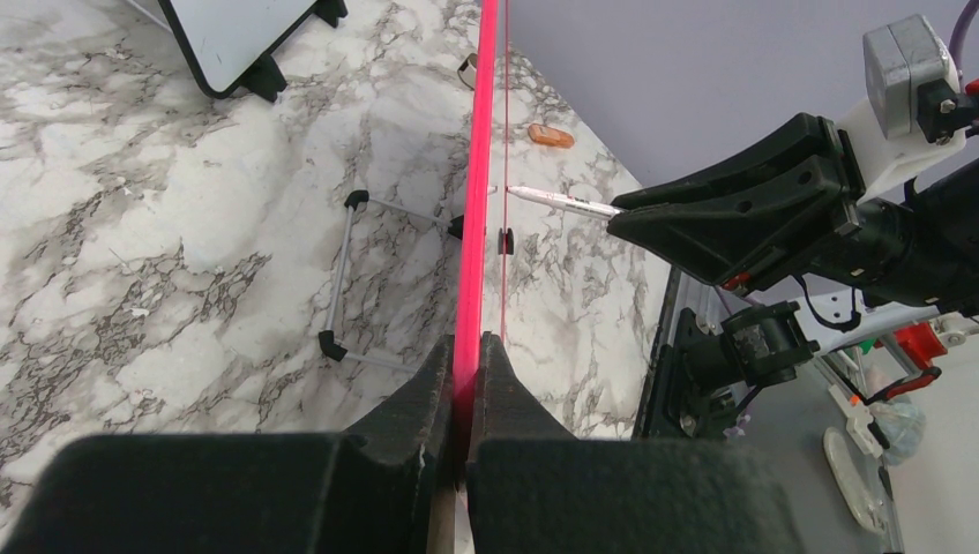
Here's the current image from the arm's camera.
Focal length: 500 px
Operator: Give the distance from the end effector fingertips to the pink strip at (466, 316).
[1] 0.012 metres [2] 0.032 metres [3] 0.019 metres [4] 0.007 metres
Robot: 2
